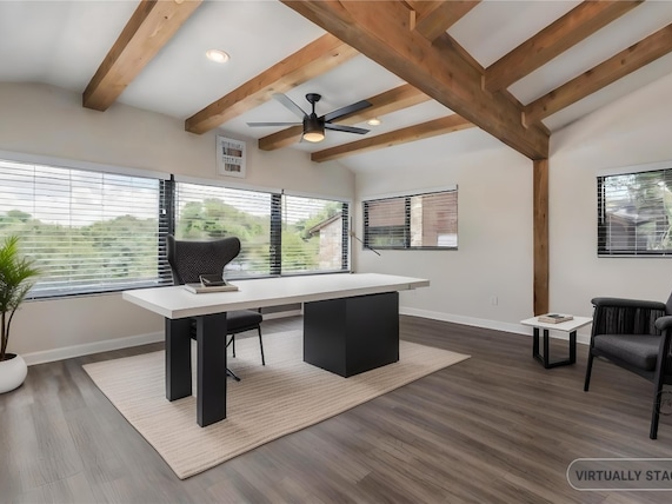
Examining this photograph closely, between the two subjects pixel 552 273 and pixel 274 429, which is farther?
pixel 552 273

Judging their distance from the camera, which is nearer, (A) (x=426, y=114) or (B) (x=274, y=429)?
(B) (x=274, y=429)

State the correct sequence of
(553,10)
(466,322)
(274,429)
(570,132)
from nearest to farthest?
(274,429) → (553,10) → (570,132) → (466,322)

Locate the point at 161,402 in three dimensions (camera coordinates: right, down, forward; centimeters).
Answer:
(-118, 101, 245)

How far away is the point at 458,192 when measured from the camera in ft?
16.0

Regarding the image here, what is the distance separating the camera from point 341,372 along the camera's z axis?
291cm

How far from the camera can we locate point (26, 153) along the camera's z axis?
3.18 m

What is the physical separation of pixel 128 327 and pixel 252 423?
7.67ft

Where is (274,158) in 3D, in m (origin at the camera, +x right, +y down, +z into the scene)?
(-0.86, -1.32, 5.10)

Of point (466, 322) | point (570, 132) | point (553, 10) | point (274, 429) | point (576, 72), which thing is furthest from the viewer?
point (466, 322)

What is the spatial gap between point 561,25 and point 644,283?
2551 millimetres

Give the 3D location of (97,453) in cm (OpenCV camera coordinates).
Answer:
(-122, 103, 185)

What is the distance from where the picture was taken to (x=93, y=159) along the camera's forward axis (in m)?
3.56

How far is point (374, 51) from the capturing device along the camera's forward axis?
207 cm

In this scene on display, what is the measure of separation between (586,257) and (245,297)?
3612 mm

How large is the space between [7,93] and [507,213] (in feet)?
16.9

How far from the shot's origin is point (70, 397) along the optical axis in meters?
2.52

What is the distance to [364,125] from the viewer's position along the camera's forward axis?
441cm

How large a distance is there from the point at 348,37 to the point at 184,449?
7.64 feet

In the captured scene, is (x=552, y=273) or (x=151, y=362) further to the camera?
(x=552, y=273)

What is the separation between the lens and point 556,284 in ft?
13.3

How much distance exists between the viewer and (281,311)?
5.27 m

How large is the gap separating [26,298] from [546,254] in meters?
5.22
